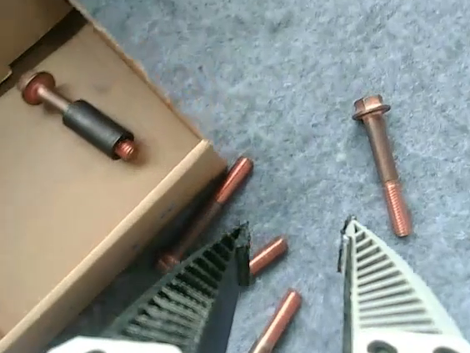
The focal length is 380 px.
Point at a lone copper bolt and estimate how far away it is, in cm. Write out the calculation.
Pixel: (384, 163)
Edges: (368, 97), (394, 233)
Size in the image = √((394 − 368)² + (233 − 97)²) = 138 px
Real size ≈ 7.3 cm
Depth = focal length × real size / size in the image = 380 × 7.3 / 138 = 20.1 cm
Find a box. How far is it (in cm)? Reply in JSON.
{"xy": [57, 229], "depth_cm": 20.8}
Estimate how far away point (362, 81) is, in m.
0.214
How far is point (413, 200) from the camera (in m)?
0.204
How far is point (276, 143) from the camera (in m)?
0.211
